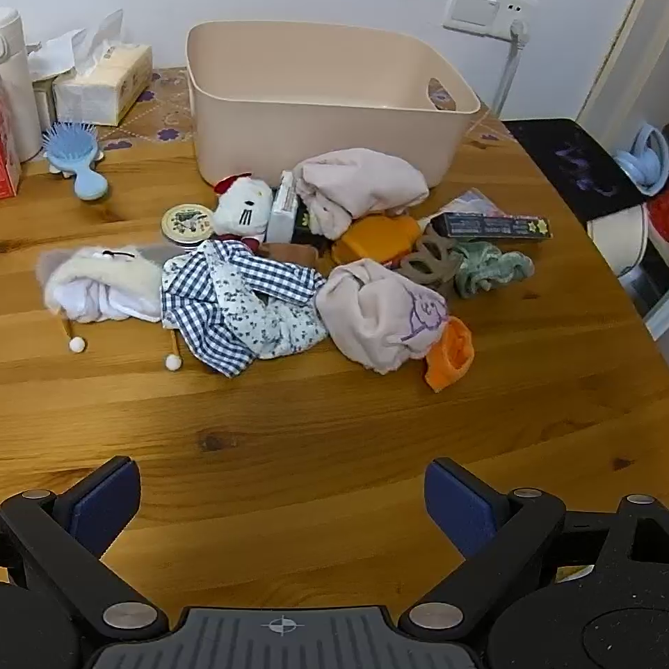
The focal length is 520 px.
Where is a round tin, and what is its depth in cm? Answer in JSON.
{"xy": [186, 223], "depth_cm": 47.6}
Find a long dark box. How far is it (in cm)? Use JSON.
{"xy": [494, 227], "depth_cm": 52.2}
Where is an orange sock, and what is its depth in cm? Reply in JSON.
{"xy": [453, 355], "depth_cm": 43.8}
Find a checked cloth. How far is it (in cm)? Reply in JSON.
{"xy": [230, 303], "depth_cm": 40.0}
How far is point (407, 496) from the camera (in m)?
0.373
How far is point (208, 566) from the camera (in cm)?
32.6
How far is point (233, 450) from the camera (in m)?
0.375
